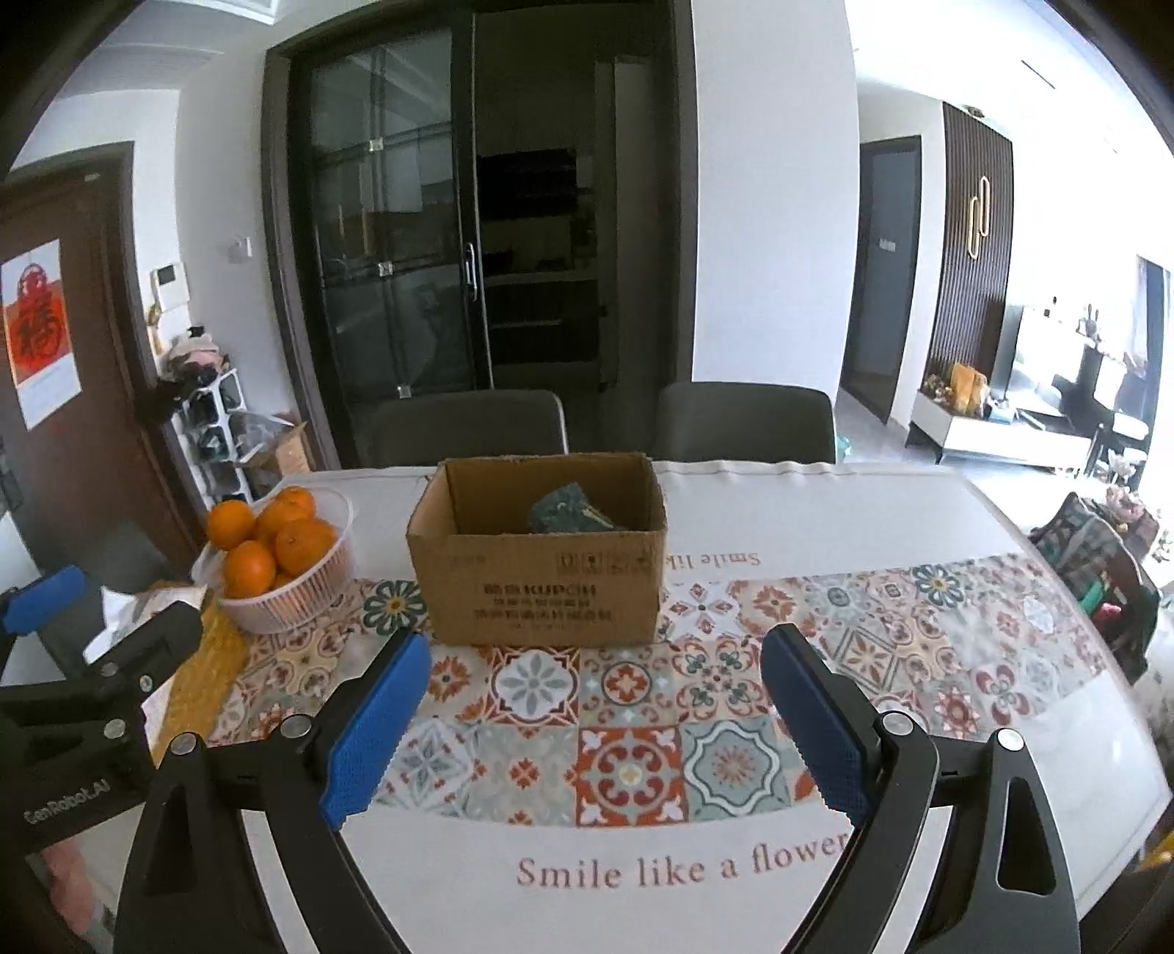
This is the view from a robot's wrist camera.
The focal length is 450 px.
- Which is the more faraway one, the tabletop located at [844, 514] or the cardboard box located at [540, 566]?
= tabletop
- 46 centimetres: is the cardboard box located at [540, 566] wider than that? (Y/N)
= N
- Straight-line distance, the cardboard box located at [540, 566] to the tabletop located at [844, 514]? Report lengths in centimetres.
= 51.2
